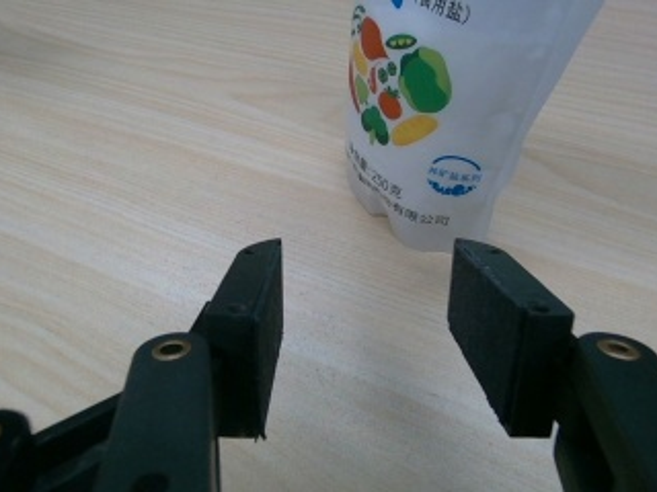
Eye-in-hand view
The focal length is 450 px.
### Can you see the pouch?
Yes.

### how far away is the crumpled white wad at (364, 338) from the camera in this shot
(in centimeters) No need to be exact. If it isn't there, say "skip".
skip

### I'd like to know the distance between the point at (315, 310) and the point at (5, 308). (in centimeters) No need to be exact.
About 12 centimetres.

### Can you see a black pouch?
No.

